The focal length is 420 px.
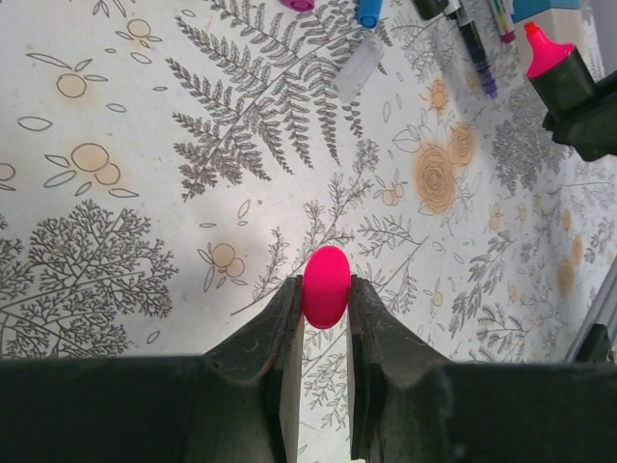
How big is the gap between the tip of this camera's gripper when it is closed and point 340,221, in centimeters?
7.0

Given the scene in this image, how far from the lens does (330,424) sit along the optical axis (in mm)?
206

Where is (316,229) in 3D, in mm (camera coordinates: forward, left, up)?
(204, -4, 1)

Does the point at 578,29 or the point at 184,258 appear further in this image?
the point at 578,29

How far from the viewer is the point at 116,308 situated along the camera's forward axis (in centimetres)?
15.0

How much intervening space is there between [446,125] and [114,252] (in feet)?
0.711

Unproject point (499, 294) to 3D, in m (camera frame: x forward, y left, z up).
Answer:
(0.308, -0.147, -0.048)

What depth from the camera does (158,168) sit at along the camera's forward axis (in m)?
0.161

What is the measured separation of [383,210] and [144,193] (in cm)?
12.8

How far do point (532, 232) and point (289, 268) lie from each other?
0.824 feet

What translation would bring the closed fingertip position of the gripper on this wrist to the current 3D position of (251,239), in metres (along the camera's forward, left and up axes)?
(0.034, 0.033, 0.017)

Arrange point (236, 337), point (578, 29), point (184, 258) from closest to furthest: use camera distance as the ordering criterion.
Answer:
point (236, 337)
point (184, 258)
point (578, 29)

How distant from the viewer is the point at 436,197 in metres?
0.264

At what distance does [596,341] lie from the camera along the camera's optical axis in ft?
1.319

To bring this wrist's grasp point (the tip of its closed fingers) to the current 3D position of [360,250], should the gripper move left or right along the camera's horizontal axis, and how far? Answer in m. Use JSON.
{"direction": "right", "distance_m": 0.020}

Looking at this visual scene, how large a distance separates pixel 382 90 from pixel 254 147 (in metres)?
0.094

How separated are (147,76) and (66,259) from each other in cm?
7.2

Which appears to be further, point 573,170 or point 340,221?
point 573,170

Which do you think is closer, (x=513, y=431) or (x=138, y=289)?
(x=513, y=431)

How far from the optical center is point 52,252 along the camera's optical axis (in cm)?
14.0

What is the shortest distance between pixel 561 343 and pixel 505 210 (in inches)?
6.34

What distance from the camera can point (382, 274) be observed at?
0.231 meters

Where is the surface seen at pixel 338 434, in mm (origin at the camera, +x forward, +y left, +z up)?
(209, -16, -104)

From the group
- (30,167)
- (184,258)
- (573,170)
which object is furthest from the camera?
(573,170)

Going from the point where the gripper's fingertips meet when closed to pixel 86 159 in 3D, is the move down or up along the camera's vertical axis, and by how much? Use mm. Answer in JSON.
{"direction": "up", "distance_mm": 45}

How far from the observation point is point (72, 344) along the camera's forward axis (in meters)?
0.142

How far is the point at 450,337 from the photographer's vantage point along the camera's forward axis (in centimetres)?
26.9
